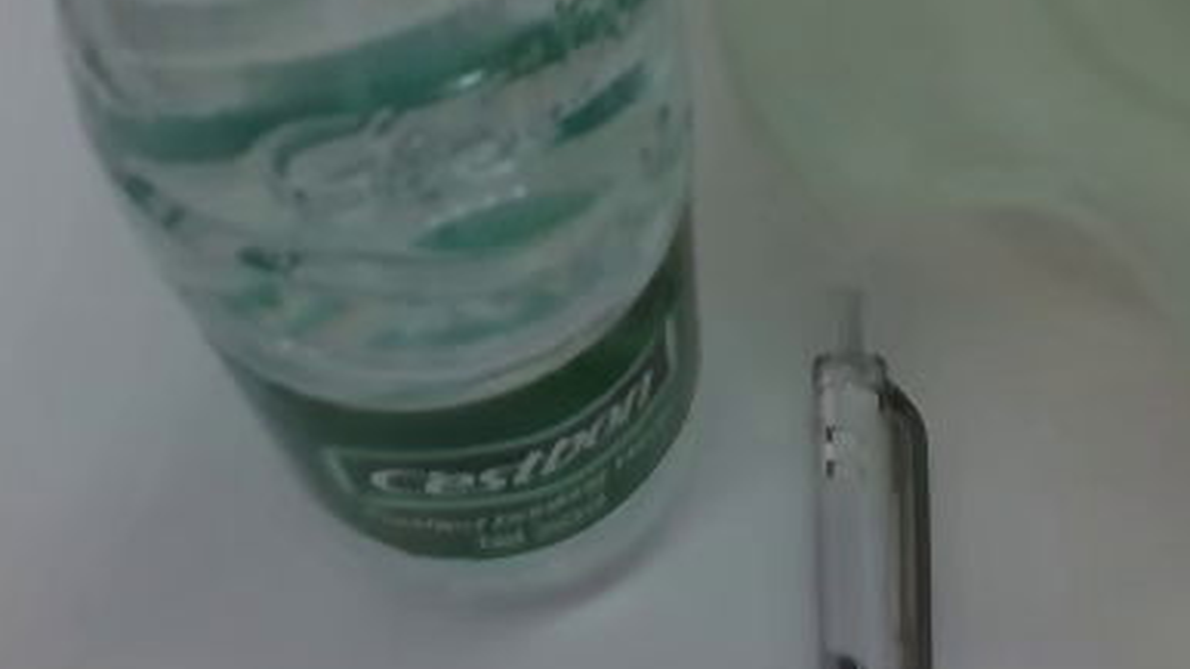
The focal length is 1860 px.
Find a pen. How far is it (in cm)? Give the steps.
Position in the image: (874, 460)
Opposite edges: (818, 616), (929, 614)
Size in pixels = √((929 − 818)² + (616 − 614)²) = 111 px
Physical size ≈ 1.5 cm
Distance = focal length × physical size ÷ size in pixels = 1860 × 1.5 ÷ 111 = 25.1 cm
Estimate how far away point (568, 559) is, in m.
0.24
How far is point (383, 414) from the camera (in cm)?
19.0
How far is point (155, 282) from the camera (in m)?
0.29
